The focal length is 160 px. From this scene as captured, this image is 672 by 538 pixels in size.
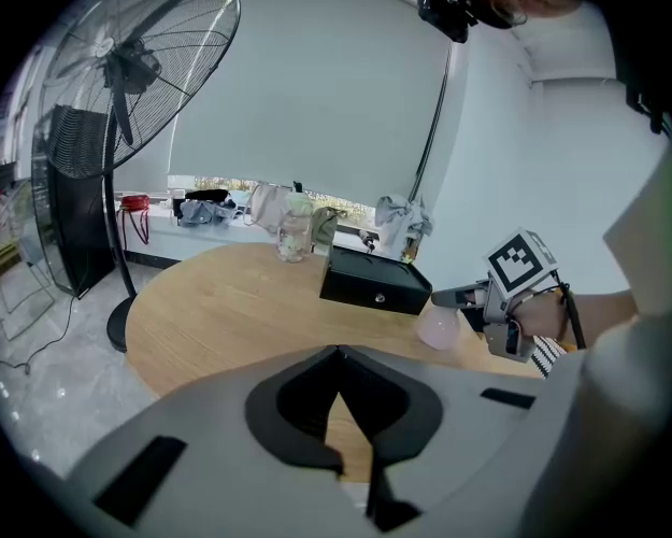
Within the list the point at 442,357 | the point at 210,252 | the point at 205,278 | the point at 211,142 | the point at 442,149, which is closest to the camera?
the point at 442,357

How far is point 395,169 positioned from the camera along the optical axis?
3.323 ft

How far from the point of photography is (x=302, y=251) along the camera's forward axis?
45.2cm

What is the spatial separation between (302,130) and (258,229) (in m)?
0.660

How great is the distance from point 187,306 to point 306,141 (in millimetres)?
1048

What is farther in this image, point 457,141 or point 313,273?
point 457,141

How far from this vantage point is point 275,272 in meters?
0.379

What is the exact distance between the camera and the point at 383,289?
1.076ft

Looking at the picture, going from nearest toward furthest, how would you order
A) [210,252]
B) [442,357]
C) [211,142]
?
[442,357] < [210,252] < [211,142]

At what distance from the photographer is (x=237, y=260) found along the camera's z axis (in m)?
0.378

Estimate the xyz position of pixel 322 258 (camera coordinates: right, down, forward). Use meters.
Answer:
(-0.045, -0.033, 0.517)

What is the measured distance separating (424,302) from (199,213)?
3.492 feet

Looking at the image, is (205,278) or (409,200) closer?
(205,278)

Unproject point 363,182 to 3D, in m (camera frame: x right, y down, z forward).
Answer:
(0.192, -0.594, 1.028)

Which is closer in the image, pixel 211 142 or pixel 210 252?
pixel 210 252

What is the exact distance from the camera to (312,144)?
0.850 meters

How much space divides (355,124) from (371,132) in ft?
0.393

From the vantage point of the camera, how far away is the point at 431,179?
95.1cm

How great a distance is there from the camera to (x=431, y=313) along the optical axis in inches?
10.55

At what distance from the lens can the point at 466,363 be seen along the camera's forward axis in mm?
247

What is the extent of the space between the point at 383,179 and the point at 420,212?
0.372 meters

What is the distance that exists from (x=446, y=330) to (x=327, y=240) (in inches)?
28.35

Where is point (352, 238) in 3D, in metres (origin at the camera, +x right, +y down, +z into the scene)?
(0.114, -0.217, 1.132)
